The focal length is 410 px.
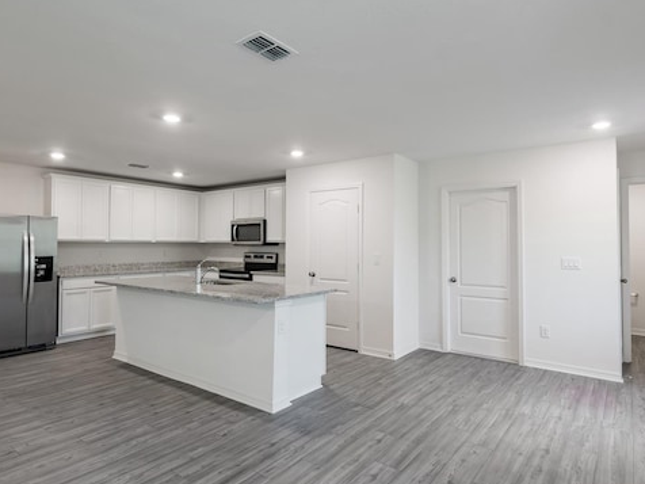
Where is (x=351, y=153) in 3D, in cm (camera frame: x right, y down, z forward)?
(35, -107, 501)

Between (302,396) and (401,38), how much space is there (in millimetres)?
2953

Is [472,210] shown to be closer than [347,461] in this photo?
No

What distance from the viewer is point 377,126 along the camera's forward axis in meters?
3.89

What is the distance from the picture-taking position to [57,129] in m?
3.93

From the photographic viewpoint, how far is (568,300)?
4.52 metres

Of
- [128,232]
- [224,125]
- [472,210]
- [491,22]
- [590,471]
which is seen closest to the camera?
[491,22]

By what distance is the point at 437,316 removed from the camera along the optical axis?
541 cm

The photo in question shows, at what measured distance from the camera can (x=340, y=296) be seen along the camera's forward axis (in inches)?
213

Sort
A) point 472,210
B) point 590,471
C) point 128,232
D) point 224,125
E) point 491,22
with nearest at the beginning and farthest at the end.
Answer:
1. point 491,22
2. point 590,471
3. point 224,125
4. point 472,210
5. point 128,232

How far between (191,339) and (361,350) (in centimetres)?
220

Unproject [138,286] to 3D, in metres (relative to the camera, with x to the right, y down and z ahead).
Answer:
(-1.93, 0.47, 4.24)

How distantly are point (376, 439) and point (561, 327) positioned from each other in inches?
110

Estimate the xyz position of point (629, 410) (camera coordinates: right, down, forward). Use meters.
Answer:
(2.56, 1.40, 3.51)

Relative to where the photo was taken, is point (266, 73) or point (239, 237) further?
point (239, 237)

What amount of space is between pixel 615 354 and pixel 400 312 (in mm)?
2204

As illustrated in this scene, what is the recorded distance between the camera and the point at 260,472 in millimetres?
2464

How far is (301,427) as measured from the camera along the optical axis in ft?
10.1

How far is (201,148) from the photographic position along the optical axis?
4.70 meters

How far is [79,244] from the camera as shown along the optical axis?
6365 millimetres

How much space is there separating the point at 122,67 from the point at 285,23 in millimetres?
1186

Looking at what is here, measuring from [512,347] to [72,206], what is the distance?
6.23 m
